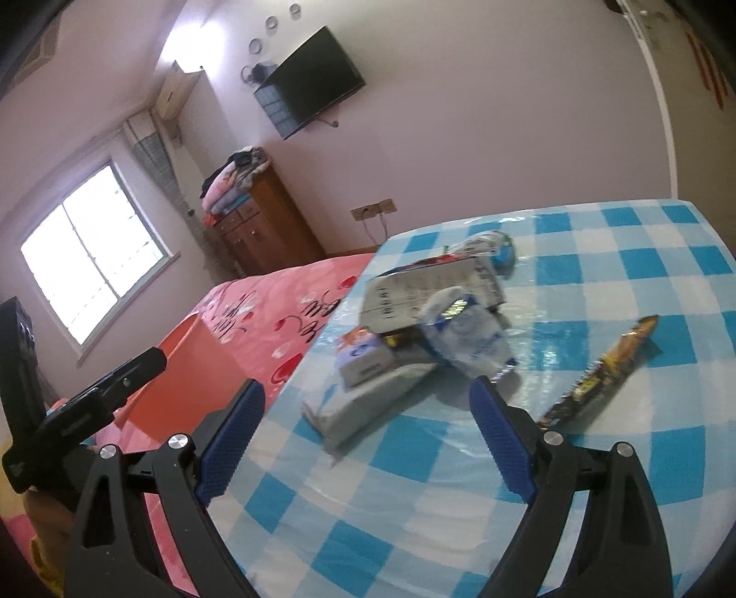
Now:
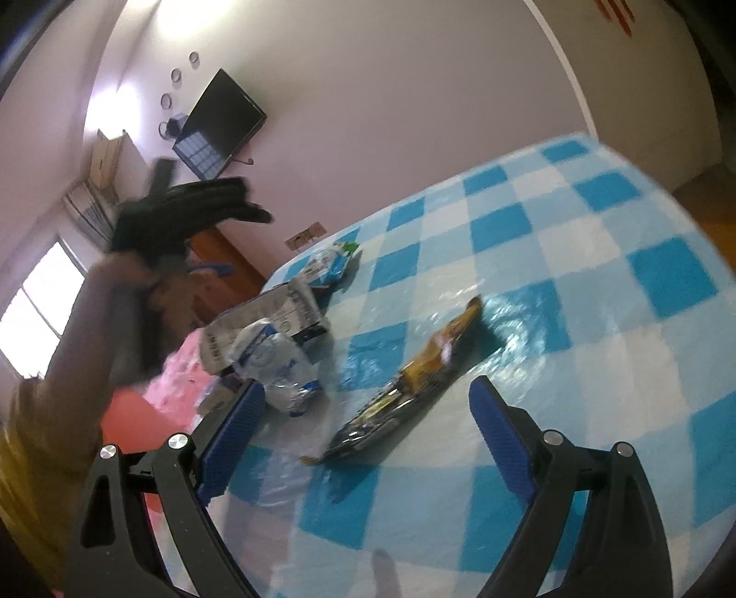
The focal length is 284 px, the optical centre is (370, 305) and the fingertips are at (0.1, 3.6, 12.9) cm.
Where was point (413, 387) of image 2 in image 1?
[612, 372]
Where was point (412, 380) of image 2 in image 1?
[610, 367]
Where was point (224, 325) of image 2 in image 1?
[401, 283]
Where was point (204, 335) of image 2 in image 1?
[372, 288]
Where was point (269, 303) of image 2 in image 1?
[456, 272]
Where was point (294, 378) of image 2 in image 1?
[497, 352]
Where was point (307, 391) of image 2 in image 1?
[510, 365]
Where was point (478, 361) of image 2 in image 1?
[645, 361]
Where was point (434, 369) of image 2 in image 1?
[623, 361]
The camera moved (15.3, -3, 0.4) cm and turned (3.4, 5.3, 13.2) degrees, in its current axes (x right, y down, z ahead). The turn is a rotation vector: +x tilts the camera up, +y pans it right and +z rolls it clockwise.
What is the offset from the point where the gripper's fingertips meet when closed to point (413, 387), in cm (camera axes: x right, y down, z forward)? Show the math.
Match in image 1: (612, 372)
Lens distortion: too large to triangulate
Depth by eye ≈ 16.4 cm
Right of the camera ≈ 2.6 cm
Down from the camera ≈ 4.9 cm
Offset = (right, down, depth) − fingertips = (2.6, 4.9, 16.4) − (0.1, 3.6, 12.9) = (2.5, 1.3, 3.5) cm
Would closing now pinch that exact spot? no
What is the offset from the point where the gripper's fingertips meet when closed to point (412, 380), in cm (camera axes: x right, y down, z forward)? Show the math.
Match in image 1: (610, 367)
Lens distortion: too large to triangulate
Depth by eye ≈ 16.7 cm
Right of the camera ≈ 2.5 cm
Down from the camera ≈ 4.6 cm
Offset = (right, down, depth) − fingertips = (2.5, 4.6, 16.7) − (0.1, 3.6, 12.9) = (2.4, 1.0, 3.8) cm
Would closing now pinch that exact spot? no
